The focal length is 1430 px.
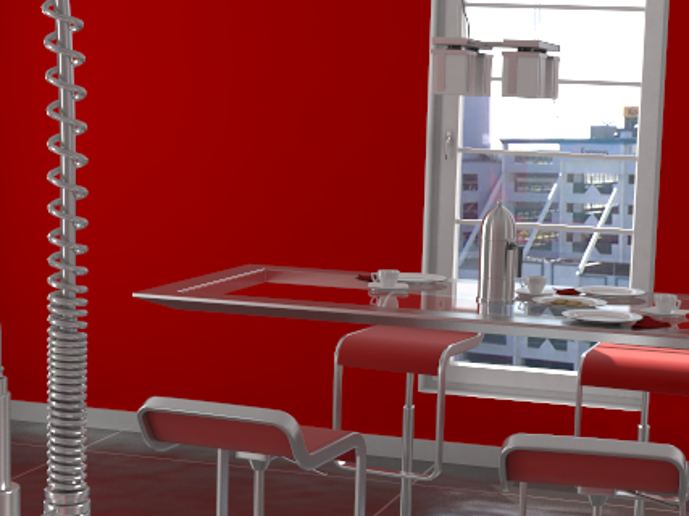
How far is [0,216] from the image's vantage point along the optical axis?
6811mm

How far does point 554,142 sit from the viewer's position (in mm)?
6036

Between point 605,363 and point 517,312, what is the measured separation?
0.92 metres

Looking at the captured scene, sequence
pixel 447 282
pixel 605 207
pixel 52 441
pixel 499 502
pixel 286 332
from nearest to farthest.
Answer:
pixel 52 441 < pixel 447 282 < pixel 499 502 < pixel 605 207 < pixel 286 332

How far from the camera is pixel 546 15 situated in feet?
19.7

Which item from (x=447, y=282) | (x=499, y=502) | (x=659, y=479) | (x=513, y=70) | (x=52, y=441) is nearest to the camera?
(x=52, y=441)

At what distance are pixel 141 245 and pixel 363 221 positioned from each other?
3.48ft

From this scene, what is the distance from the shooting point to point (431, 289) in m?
4.25

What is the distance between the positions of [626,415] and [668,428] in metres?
0.18

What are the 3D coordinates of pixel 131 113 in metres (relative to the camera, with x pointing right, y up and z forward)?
(-0.94, 0.64, 6.54)

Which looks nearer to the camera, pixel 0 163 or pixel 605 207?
pixel 605 207

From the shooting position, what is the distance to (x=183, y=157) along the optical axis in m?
6.48

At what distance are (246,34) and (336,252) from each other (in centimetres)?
102

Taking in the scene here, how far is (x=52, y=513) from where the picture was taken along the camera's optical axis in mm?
1314

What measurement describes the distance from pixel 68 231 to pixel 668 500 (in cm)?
360

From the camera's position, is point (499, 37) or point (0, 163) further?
point (0, 163)

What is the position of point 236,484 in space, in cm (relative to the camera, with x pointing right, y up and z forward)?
(-43, -91, 580)

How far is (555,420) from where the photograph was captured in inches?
237

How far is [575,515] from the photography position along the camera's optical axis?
213 inches

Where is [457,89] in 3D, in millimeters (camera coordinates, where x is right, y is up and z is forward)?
(309, 460, 3902)

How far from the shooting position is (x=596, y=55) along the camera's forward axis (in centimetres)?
594

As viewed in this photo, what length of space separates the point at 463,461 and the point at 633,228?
1245 mm

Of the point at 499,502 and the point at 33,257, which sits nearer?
the point at 499,502
